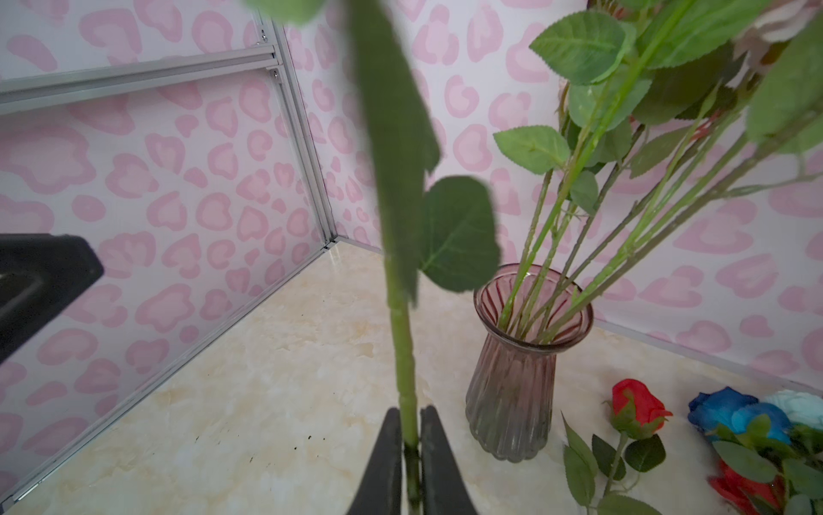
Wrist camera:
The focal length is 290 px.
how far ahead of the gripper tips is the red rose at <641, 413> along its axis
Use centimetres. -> approximately 15.8 centimetres
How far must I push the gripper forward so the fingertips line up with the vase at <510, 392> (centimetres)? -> approximately 13.7 centimetres
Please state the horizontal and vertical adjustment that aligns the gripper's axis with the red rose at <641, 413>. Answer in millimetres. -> right 274 millimetres, down 213 millimetres
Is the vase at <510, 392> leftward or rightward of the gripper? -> right
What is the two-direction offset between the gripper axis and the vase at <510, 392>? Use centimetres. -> right 10.4 centimetres, down 15.3 centimetres
